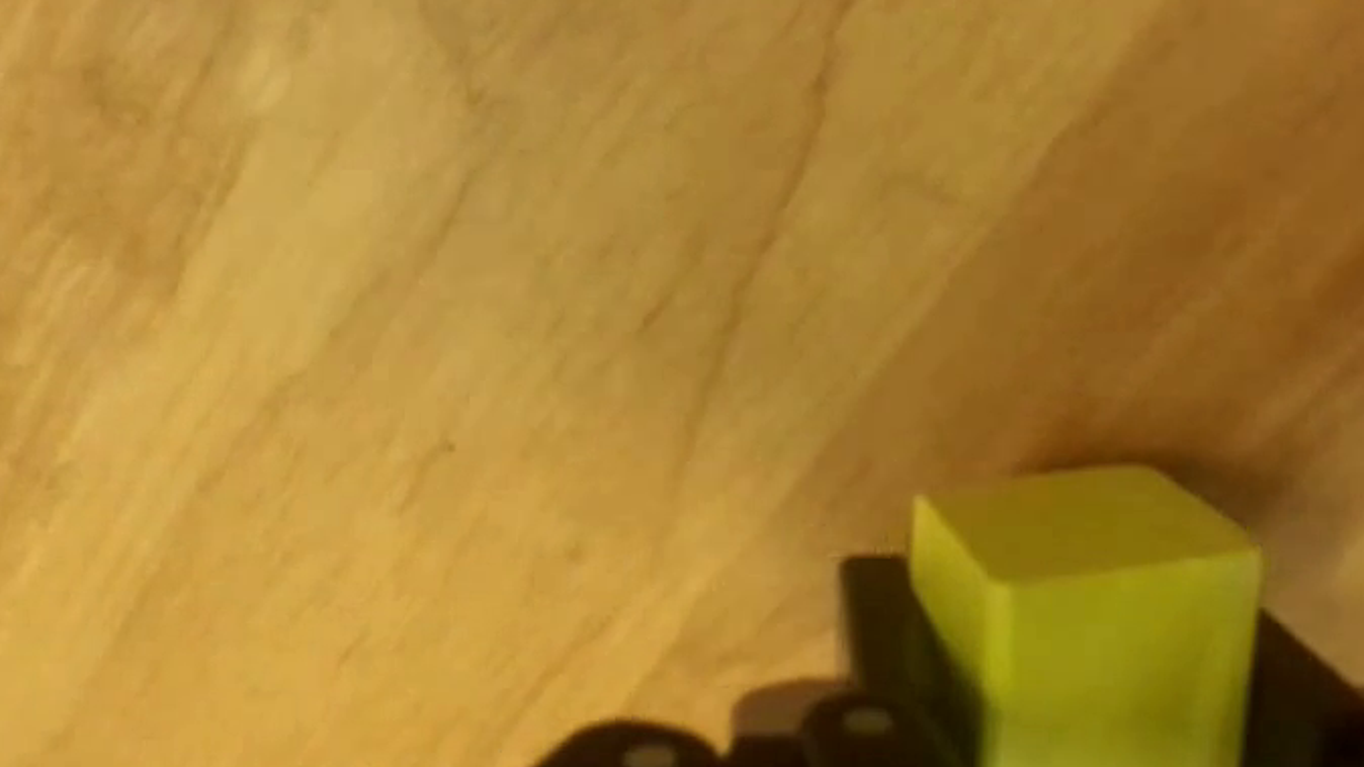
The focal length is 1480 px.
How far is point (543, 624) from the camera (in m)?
0.193
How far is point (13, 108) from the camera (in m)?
0.185
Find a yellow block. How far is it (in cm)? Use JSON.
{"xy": [1089, 575], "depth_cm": 13.9}
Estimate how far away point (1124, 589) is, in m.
0.140
